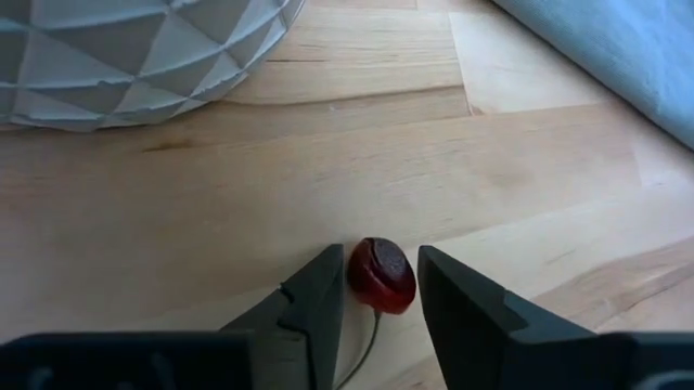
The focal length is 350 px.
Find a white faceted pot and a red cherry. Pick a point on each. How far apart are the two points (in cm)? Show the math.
White faceted pot: pixel (114, 63), depth ≈ 5.8 cm
Red cherry: pixel (382, 281), depth ≈ 10.2 cm
Difference across the image ≈ 6.8 cm
Depth difference = 10.2 - 5.8 = 4.4 cm
Total distance = √(difference across the image² + depth difference²) = √(6.8² + 4.4²) = 8.1 cm
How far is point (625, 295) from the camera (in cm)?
16.0
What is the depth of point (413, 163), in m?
0.127
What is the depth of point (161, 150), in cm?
9.7
